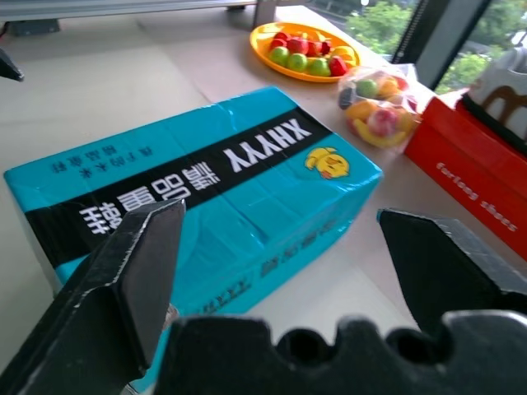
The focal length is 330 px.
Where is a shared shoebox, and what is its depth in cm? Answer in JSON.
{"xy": [273, 187], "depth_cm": 21.7}
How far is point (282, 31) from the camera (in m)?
0.569
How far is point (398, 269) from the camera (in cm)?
9.2
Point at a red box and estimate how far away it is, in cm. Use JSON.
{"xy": [458, 151], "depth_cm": 35.3}
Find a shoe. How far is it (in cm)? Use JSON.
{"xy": [495, 99], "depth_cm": 31.0}
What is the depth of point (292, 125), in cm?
26.6
